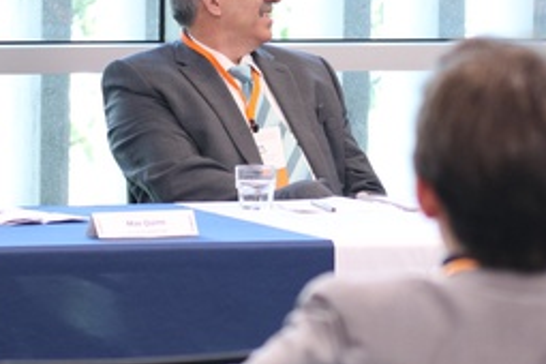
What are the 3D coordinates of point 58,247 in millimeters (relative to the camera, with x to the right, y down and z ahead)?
(-405, 123, 6167)

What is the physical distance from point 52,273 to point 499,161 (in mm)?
2603

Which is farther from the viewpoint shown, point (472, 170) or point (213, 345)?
point (213, 345)

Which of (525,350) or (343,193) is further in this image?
(343,193)

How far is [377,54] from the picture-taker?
37.3 feet

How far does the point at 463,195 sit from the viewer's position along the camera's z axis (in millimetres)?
3631

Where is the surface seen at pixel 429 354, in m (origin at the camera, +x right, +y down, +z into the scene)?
(0.16, 0.18, 3.41)

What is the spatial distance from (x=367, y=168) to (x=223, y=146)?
0.68 metres

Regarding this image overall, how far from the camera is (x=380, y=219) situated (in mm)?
7210

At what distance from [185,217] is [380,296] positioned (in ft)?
10.8

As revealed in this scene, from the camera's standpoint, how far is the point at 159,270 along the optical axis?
20.5ft

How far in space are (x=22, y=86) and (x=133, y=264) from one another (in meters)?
4.68

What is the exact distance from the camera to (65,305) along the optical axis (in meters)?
6.16

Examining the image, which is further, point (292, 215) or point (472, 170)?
point (292, 215)

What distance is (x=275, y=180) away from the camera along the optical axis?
328 inches

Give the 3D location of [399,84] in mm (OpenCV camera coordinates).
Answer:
(453, -349, 11679)

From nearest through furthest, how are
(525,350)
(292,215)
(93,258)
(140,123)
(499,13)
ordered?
(525,350) → (93,258) → (292,215) → (140,123) → (499,13)

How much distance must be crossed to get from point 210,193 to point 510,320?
4.96m

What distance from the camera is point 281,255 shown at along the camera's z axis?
6.37 meters

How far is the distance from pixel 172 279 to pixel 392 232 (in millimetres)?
696

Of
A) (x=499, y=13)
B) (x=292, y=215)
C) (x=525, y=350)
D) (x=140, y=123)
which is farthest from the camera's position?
(x=499, y=13)

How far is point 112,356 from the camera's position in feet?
20.5

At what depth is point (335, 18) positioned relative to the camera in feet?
37.5
